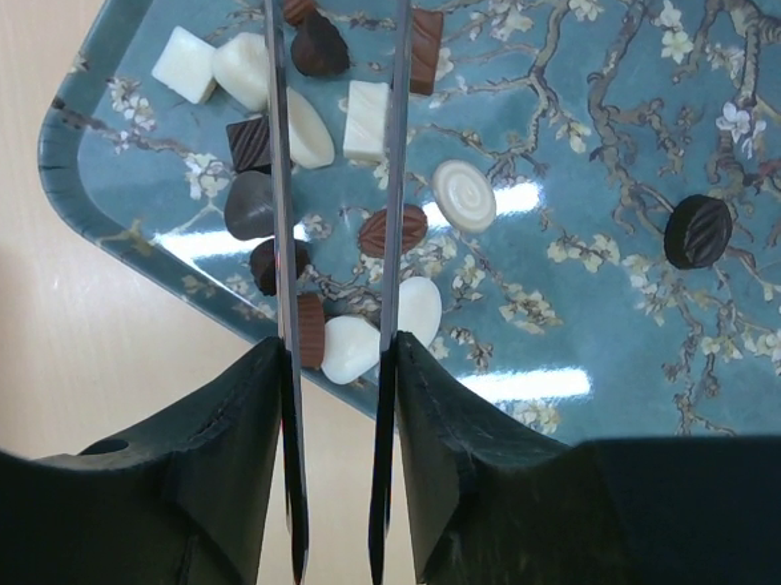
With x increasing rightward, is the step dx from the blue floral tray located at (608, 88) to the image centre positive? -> no
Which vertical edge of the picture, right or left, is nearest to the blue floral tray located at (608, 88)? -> right
